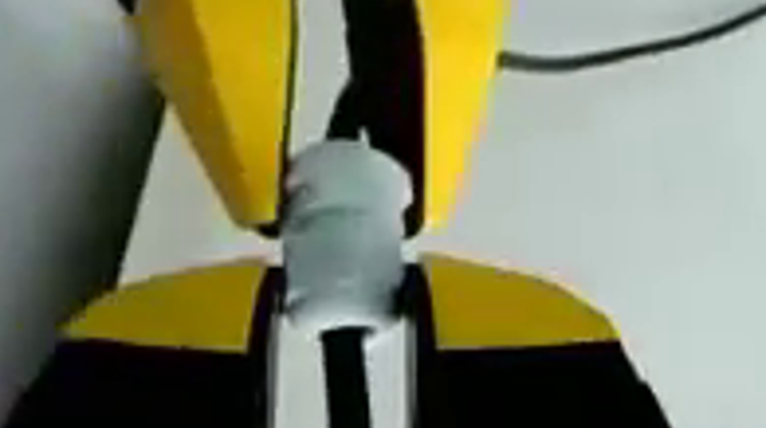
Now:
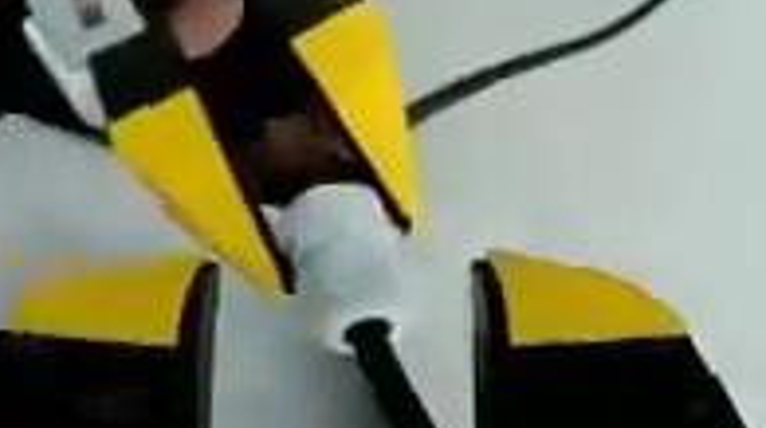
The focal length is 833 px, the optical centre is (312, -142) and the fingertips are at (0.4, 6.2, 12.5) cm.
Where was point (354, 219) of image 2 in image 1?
[386, 202]
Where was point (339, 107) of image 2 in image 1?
[427, 72]
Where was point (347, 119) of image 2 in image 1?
[429, 88]
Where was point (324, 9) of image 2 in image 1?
out of view
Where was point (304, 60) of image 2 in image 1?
out of view
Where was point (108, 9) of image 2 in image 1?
out of view
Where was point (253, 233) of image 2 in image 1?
[275, 149]
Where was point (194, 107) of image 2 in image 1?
out of view
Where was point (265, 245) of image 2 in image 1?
[278, 168]
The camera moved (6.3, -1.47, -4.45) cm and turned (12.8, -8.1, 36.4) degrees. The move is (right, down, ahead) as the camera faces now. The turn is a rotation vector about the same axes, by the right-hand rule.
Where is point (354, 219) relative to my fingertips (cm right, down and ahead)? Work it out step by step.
In image 1: (386, 202)
Lens distortion: noticeable, but triangulation still works here
Corrected for the turn = (386, 202) rotated by (-12.8, 8.1, -36.4) degrees = (803, 278)
Shift in x = 803 - 354 = 449 px
Pixels from centre = 803 - 312 = 491 px
Depth = (focal length · move right - pixels from centre · move ahead) / shift = (833 · 6.3 - 491 · (-4.45)) / 449 = (5247.9 - (-2184.95)) / 449 = 7432.85 / 449 = 16.6 cm
Right of the camera ≈ 0.9 cm
Down from the camera ≈ 7.7 cm
Offset = (right, down, depth) - fingertips = (0.9, 7.7, 16.6) - (0.4, 6.2, 12.5) = (0.5, 1.5, 4.1) cm
Between the fingers? no
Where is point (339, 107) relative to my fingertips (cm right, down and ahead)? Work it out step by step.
In image 1: (427, 72)
Lens distortion: small
Corrected for the turn = (427, 72) rotated by (-12.8, 8.1, -36.4) degrees = (736, 120)
Shift in x = 736 - 339 = 397 px
Pixels from centre = 736 - 312 = 424 px
Depth = (focal length · move right - pixels from centre · move ahead) / shift = (833 · 6.3 - 424 · (-4.45)) / 397 = (5247.9 - (-1886.8)) / 397 = 7134.7 / 397 = 18.0 cm
Right of the camera ≈ 0.6 cm
Down from the camera ≈ 5.6 cm
Offset = (right, down, depth) - fingertips = (0.6, 5.6, 18.0) - (0.4, 6.2, 12.5) = (0.2, -0.6, 5.5) cm
Between the fingers? no
